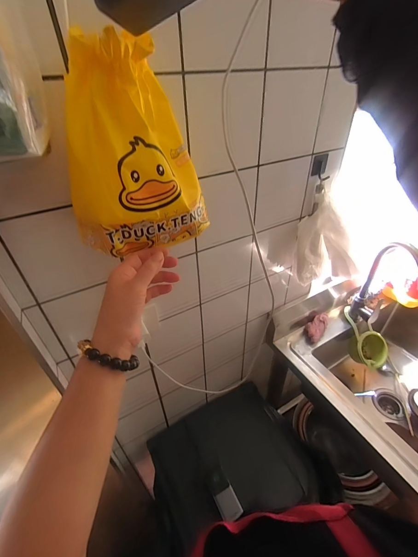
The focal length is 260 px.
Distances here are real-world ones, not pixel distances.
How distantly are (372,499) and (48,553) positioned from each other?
1081 millimetres

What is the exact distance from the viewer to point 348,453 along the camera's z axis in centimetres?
110.6

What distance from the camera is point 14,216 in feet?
1.231

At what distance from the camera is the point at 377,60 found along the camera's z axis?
16.8 centimetres

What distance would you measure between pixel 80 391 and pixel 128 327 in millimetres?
74

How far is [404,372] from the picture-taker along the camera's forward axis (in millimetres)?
934

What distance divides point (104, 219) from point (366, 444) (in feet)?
2.367

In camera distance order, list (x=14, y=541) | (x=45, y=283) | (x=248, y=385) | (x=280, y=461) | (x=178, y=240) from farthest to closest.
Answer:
1. (x=248, y=385)
2. (x=280, y=461)
3. (x=45, y=283)
4. (x=178, y=240)
5. (x=14, y=541)

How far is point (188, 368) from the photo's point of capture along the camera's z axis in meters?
0.764

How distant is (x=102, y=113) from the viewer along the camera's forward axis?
266 mm

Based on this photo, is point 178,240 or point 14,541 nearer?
point 14,541

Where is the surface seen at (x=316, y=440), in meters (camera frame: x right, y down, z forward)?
(0.462, 0.699, 1.143)

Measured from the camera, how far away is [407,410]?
795 millimetres

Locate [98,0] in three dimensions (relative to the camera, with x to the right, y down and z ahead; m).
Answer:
(-0.082, -0.206, 0.196)

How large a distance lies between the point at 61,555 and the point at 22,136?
343 mm

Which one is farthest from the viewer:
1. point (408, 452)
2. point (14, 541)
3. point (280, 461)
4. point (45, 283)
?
point (280, 461)

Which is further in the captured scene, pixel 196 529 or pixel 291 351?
pixel 291 351

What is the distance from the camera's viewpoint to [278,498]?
64.1cm

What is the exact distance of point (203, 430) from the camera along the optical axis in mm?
770

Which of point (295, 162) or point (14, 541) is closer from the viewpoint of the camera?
point (14, 541)

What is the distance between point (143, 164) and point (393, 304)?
105.9 centimetres

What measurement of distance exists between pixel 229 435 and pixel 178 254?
556 millimetres

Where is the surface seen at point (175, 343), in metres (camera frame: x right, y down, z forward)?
(-0.085, 0.165, 0.676)
